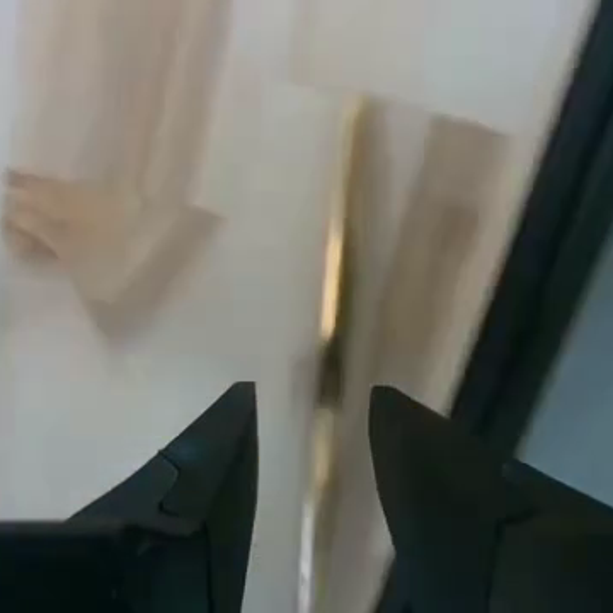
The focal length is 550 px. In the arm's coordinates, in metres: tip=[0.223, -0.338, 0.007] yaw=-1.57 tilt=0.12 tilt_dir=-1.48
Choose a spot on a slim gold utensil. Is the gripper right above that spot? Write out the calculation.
Slim gold utensil: pixel (332, 290)
Going straight down, the gripper lands at: (305, 382)
Error right in the image: about 0.005 m
Error up in the image: about 0.021 m
Image right, in the arm's axes = (cos(yaw), sin(yaw)) = (cos(-1.57), sin(-1.57)) = (0.001, -1.000)
Image up, in the arm's axes = (-sin(yaw), cos(yaw)) = (1.000, 0.001)
Move = error right * image right + error up * image up = 0.005 * (0.001, -1.000) + 0.021 * (1.000, 0.001) = (0.021, -0.005) m
Goal = tip + move = (0.223, -0.338) + (0.021, -0.005) = (0.244, -0.343) m
Distance to move = sqrt(0.021^2 + (-0.005)^2) = 0.022 m
Lined up (within 0.02 m)? 0.022 >= 0.02, so no
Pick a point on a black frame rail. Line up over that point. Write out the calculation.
Black frame rail: pixel (567, 256)
Going straight down, the gripper lands at: (305, 382)
Error right in the image: about 0.052 m
Error up in the image: about 0.028 m
Image right, in the arm's axes = (cos(yaw), sin(yaw)) = (cos(-1.57), sin(-1.57)) = (0.001, -1.000)
Image up, in the arm's axes = (-sin(yaw), cos(yaw)) = (1.000, 0.001)
Move = error right * image right + error up * image up = 0.052 * (0.001, -1.000) + 0.028 * (1.000, 0.001) = (0.028, -0.052) m
Goal = tip + move = (0.223, -0.338) + (0.028, -0.052) = (0.251, -0.390) m
Distance to move = sqrt(0.028^2 + (-0.052)^2) = 0.059 m
Already lined up (within 0.02 m)? 0.059 >= 0.02, so no
